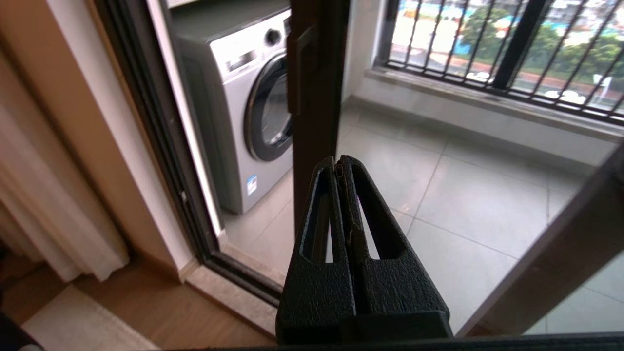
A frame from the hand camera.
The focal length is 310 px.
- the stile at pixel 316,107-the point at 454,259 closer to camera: the stile at pixel 316,107
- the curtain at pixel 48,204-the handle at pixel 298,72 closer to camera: the handle
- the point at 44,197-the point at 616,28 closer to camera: the point at 44,197
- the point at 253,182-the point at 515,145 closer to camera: the point at 253,182
